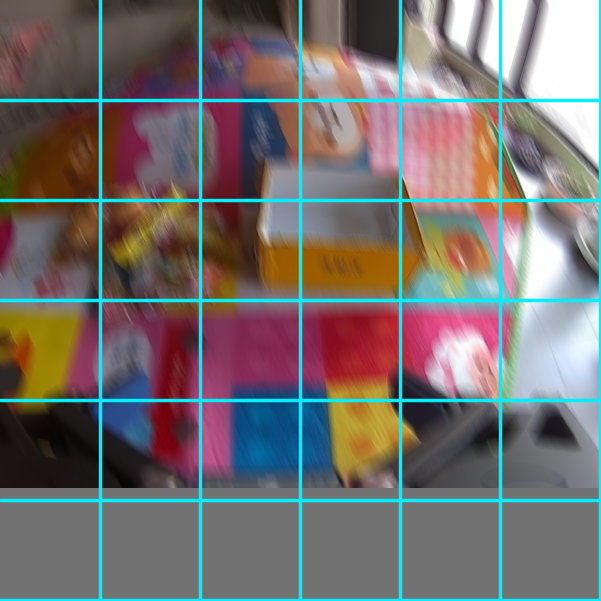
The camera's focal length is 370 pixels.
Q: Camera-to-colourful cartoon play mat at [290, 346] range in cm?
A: 40.0 centimetres.
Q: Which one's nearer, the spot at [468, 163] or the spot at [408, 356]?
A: The spot at [408, 356].
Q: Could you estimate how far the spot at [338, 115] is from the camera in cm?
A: 56.9 centimetres.
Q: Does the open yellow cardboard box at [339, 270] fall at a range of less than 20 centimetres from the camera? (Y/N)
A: N.
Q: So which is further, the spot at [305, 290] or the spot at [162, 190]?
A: The spot at [162, 190].
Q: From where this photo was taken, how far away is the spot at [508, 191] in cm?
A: 60.7 centimetres.
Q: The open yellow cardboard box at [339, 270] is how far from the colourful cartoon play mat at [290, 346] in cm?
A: 10.7 centimetres.
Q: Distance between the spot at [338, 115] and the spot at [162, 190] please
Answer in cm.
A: 30.3 centimetres.
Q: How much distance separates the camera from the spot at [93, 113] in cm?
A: 55.9 centimetres.
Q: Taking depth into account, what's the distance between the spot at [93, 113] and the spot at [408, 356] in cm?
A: 64.0 centimetres.
